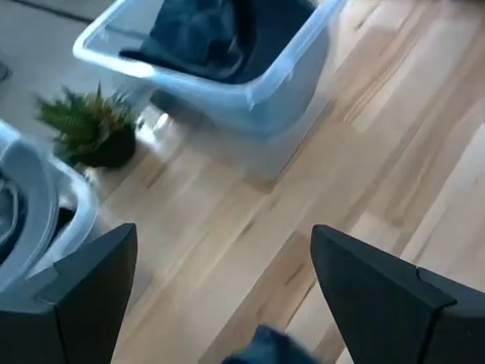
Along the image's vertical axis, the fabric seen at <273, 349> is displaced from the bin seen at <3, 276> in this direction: down.
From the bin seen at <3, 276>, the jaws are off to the right as seen in the photo.
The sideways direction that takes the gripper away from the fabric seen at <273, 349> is left.
